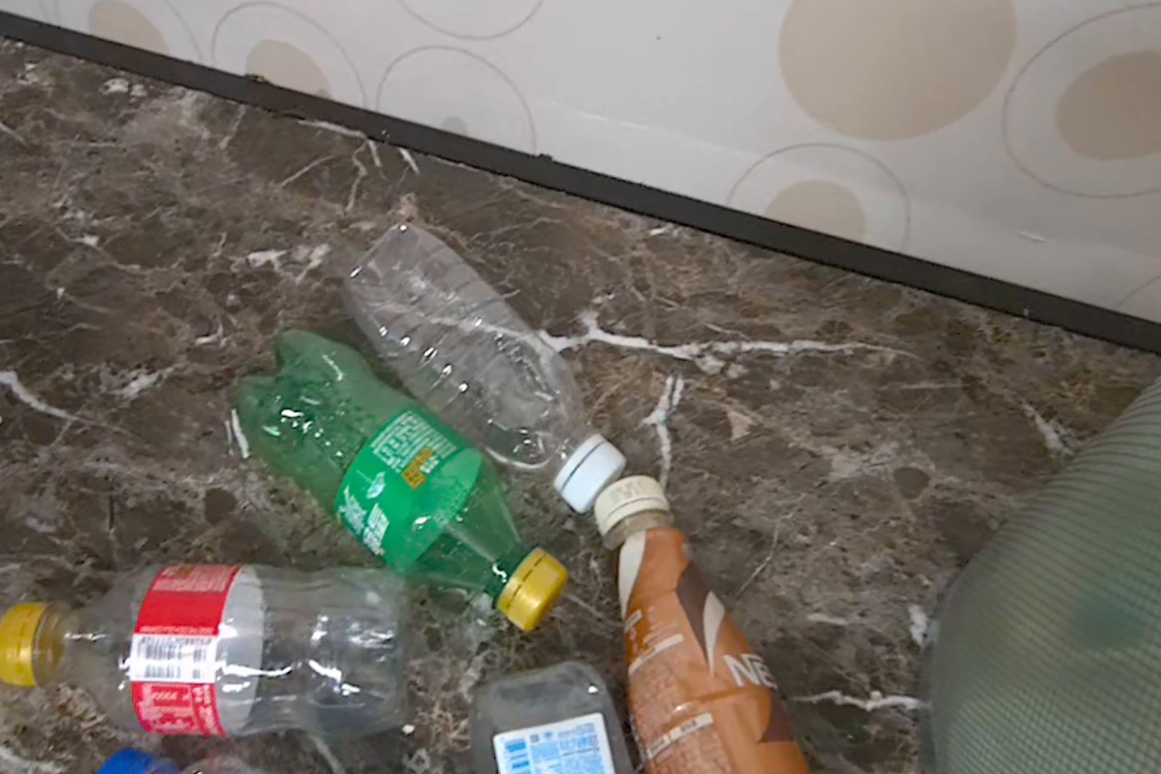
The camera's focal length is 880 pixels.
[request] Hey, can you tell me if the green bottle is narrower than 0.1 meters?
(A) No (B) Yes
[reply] B
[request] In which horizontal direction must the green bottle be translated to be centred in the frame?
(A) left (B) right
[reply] B
